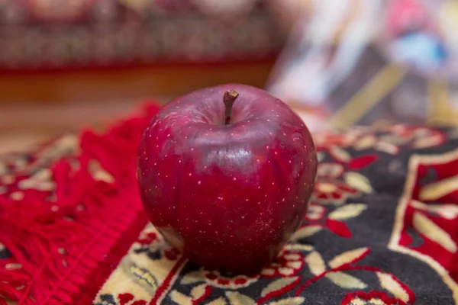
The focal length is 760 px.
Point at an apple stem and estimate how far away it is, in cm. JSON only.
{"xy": [229, 104], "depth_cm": 33.0}
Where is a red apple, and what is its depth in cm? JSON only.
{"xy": [227, 174], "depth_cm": 31.2}
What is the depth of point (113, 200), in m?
0.396
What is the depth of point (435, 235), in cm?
37.2
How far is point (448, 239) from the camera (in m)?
0.368
